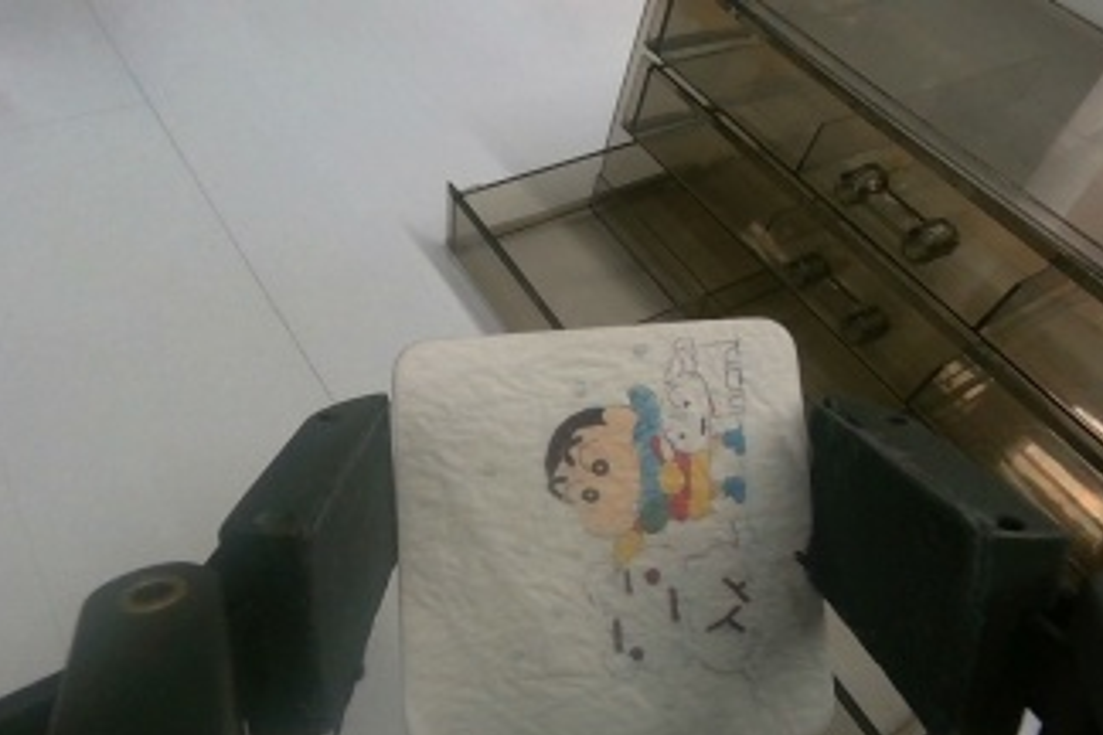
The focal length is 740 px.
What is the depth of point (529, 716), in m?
0.08
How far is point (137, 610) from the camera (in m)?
0.06
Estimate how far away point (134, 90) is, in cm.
31.4
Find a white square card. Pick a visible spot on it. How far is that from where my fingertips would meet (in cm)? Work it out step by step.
Where the fingertips would meet: at (595, 450), depth ≈ 11.2 cm
White square card: at (607, 539), depth ≈ 8.6 cm
Ahead = object depth − fingertip depth = 8.6 − 11.2 = -2.6 cm
Right of the fingertips ≈ -0.1 cm
Down from the fingertips ≈ 0.9 cm
Total distance = √(ahead² + right² + down²) = √((-2.6)² + (-0.1)² + 0.9²) = 2.8 cm
